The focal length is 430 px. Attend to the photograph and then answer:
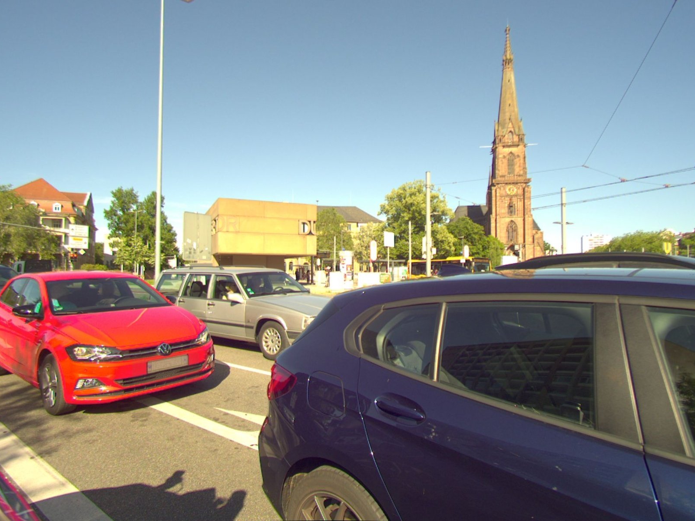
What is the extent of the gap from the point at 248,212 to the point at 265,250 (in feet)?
11.5

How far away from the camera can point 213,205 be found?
1579 inches

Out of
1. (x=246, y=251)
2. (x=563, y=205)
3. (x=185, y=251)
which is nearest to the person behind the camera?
(x=185, y=251)

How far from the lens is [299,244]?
4008 cm

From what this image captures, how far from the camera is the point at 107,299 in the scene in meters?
6.02

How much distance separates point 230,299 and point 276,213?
32.0 m

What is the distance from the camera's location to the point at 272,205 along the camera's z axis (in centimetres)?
3918

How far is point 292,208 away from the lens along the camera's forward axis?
39.9 m

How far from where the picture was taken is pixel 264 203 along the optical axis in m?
38.9

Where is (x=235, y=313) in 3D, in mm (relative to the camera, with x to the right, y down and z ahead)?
(-1884, 858, 7201)

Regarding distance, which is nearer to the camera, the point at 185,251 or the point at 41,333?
the point at 41,333

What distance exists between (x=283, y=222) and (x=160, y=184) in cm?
2344

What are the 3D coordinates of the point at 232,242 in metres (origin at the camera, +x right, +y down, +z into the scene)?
(-10.10, -1.50, 37.55)

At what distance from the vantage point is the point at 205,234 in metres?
15.1

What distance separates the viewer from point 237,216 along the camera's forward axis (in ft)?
124

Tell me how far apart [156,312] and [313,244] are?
35.7 m

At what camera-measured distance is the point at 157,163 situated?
16.0 meters

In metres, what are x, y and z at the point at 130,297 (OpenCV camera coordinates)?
(-3.26, 0.54, 6.40)

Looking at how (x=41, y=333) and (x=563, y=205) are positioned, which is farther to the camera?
(x=563, y=205)

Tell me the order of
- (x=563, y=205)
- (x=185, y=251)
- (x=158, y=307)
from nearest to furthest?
(x=158, y=307) < (x=185, y=251) < (x=563, y=205)

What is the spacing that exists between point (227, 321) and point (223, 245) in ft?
103

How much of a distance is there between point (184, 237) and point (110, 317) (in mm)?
10261

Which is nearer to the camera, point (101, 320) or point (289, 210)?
point (101, 320)
